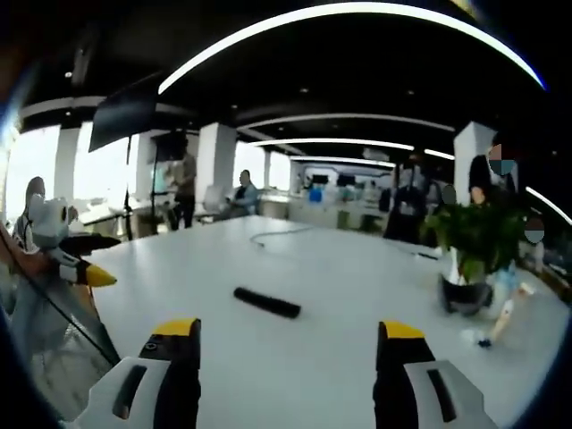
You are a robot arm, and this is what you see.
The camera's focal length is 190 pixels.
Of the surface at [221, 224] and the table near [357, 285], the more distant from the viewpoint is the surface at [221, 224].
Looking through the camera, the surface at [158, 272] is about 17.0 inches away.
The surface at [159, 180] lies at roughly 63.6 inches from the camera.
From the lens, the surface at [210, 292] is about 15.3 inches away.
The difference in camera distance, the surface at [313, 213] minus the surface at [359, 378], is 106.2 inches.
